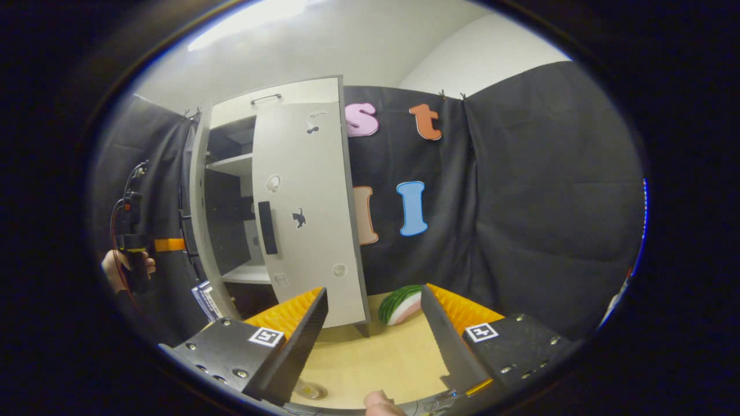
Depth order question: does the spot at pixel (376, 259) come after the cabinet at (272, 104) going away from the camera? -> Yes.
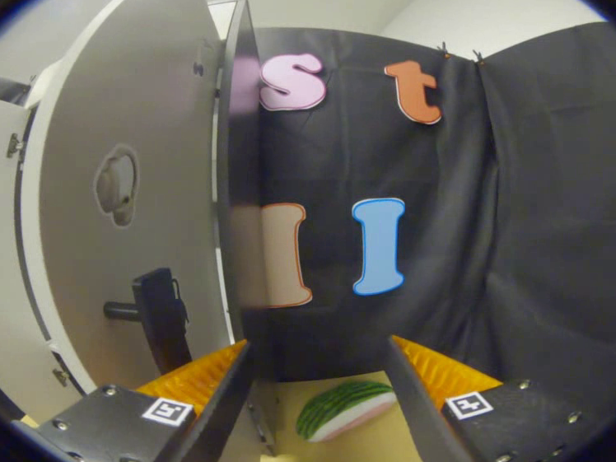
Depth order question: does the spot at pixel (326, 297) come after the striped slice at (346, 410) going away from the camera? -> Yes.
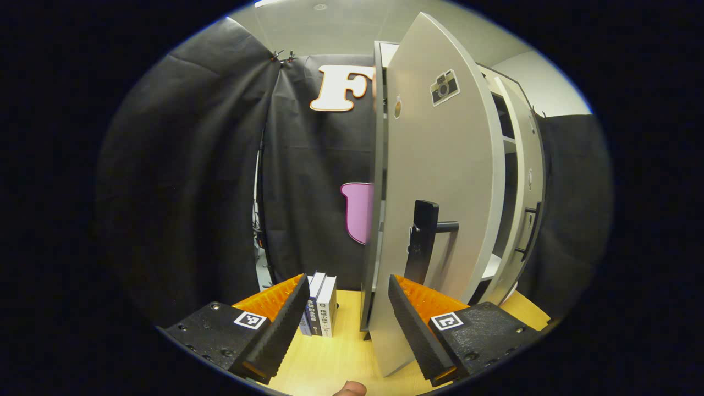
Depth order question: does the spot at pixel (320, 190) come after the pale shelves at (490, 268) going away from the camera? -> Yes.
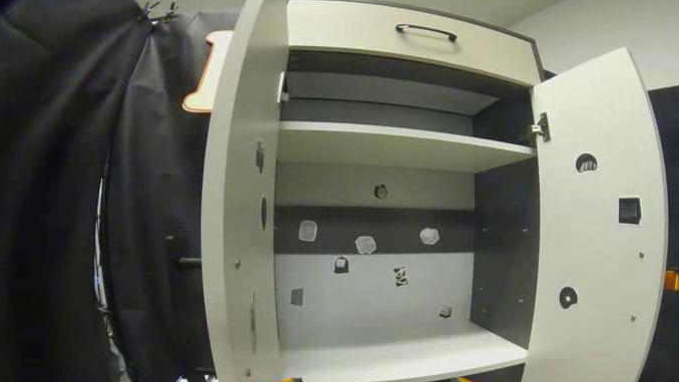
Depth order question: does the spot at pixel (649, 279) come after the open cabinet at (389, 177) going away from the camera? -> No.
